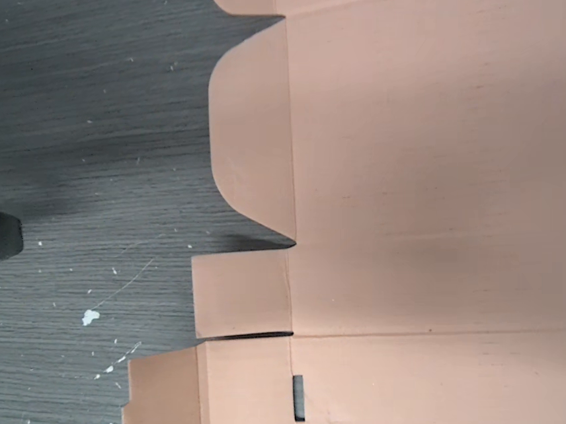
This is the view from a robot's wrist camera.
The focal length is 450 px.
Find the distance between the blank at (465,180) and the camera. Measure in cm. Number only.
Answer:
19.2
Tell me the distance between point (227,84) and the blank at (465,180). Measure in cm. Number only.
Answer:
11.9
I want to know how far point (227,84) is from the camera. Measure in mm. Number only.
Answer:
226
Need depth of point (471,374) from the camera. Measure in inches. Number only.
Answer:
7.1
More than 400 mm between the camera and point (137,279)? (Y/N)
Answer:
N
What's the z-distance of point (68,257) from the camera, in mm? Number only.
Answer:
239
